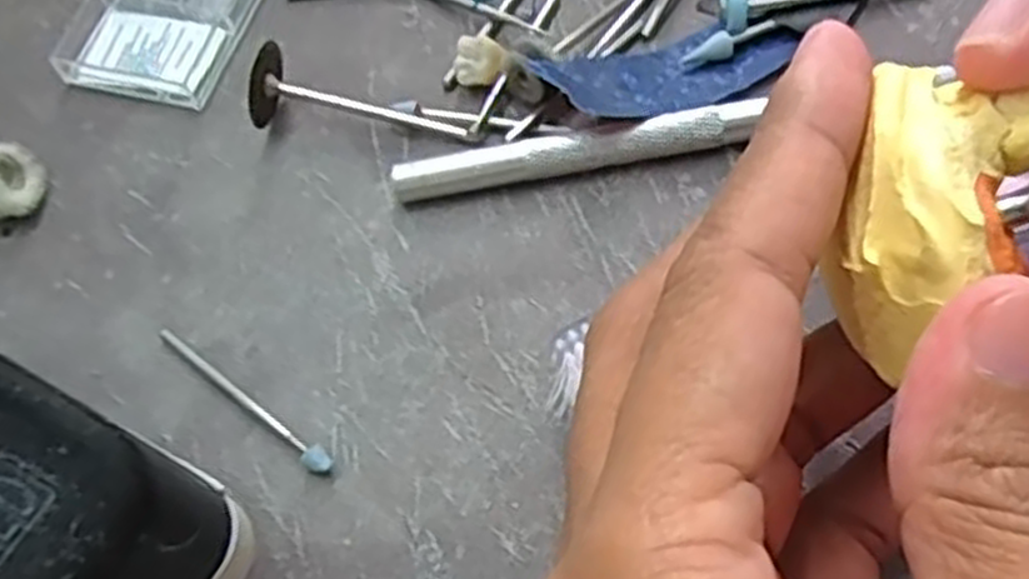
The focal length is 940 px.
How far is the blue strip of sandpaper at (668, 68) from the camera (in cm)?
19.6
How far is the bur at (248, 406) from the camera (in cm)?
17.6
